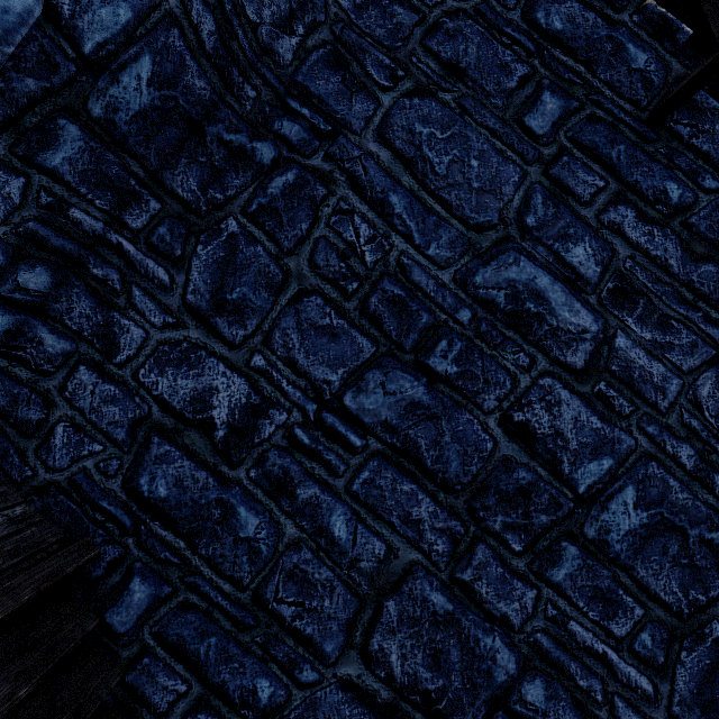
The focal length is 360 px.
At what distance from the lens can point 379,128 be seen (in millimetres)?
2809

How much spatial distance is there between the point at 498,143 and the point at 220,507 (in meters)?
3.50

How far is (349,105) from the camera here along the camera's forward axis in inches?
111

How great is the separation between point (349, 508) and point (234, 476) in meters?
0.90

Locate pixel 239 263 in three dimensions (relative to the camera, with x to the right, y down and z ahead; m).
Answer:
(-0.92, -0.74, 2.77)

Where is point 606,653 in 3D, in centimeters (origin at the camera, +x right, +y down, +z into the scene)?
(180, 215, 263)

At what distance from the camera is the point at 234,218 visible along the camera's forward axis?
2.78 metres

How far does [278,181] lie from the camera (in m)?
2.79

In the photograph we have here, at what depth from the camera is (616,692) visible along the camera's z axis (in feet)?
8.57

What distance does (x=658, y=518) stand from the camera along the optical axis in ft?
8.75

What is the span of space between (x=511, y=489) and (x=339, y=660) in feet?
5.84

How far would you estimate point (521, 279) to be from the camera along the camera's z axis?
2.75m

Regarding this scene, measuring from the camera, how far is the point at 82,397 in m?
2.73

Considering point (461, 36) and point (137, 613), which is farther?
point (461, 36)

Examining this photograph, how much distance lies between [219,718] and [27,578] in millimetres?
1712

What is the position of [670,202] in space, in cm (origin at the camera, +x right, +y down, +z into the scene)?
(239, -121, 277)

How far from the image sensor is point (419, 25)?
112 inches

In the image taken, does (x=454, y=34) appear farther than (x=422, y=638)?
Yes

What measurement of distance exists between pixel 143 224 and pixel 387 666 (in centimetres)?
376

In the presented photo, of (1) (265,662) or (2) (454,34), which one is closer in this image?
(1) (265,662)

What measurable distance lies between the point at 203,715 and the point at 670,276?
4.77 m
